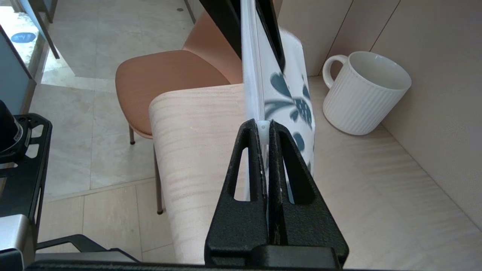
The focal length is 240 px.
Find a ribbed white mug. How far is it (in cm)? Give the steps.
Pixel: (361, 94)
Edges: (328, 120), (383, 56)
Size in the image = √((383 - 328)² + (120 - 56)²) = 84 px
Actual size ≈ 12.2 cm
Depth = focal length × actual size / size in the image = 240 × 12.2 / 84 = 34.9 cm
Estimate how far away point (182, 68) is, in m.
0.885
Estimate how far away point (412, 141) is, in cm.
35.5
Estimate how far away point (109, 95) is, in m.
1.423
